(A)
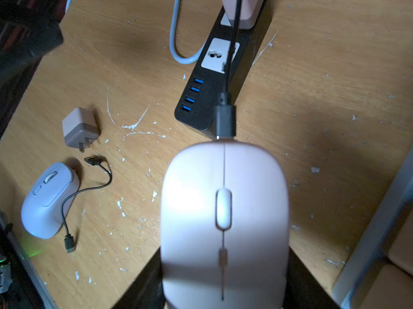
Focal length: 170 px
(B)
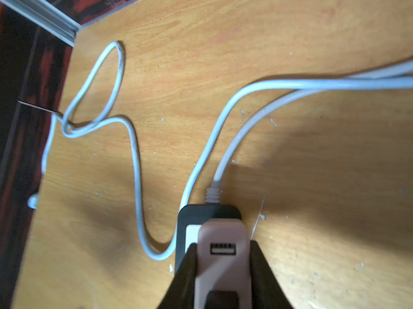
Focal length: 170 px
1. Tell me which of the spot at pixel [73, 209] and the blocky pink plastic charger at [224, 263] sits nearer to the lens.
The blocky pink plastic charger at [224, 263].
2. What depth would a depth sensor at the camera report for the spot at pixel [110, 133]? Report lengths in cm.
28 cm.
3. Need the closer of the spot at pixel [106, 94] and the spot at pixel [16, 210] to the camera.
The spot at pixel [106, 94].
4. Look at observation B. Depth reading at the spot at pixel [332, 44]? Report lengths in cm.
14 cm.
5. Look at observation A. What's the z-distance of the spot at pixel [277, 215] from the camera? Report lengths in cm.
7 cm.
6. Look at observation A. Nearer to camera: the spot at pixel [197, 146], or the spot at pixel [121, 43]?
The spot at pixel [197, 146].
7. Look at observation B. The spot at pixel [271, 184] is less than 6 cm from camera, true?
Nope.
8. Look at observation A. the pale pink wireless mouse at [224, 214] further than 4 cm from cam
Yep.
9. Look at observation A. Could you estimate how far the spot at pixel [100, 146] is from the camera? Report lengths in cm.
28 cm.
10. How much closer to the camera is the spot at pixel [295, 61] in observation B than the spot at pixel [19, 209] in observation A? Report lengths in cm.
18 cm.
